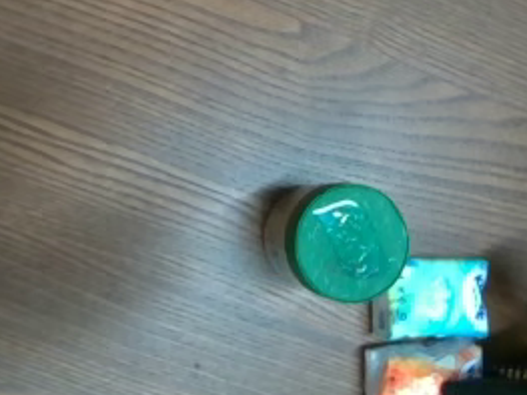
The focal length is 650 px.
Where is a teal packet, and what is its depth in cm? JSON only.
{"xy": [427, 305], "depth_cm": 41.6}
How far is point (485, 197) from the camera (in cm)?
45.8
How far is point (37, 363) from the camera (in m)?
0.407
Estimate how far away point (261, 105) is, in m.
0.435
